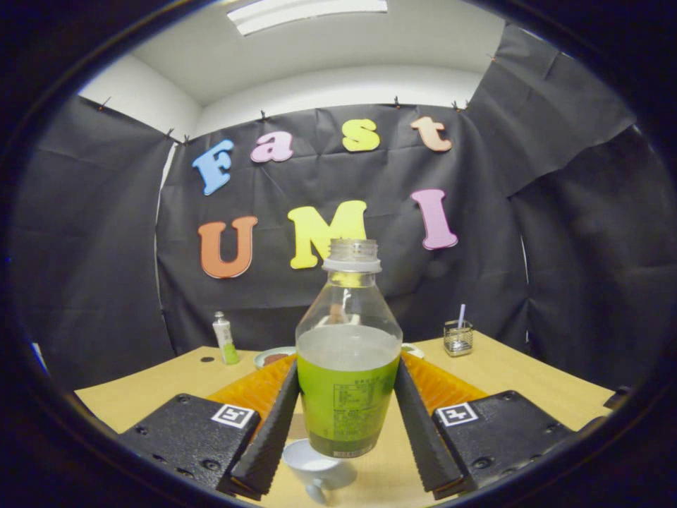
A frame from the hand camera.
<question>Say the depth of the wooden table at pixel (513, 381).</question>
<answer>27.9 cm</answer>
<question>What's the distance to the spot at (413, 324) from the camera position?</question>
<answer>83.6 cm</answer>
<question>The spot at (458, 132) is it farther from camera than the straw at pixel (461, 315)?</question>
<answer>Yes</answer>
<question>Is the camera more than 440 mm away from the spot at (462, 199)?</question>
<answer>Yes</answer>
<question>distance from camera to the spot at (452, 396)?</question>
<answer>6.8 cm</answer>
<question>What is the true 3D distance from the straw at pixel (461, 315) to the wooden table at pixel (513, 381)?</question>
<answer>33.0 cm</answer>
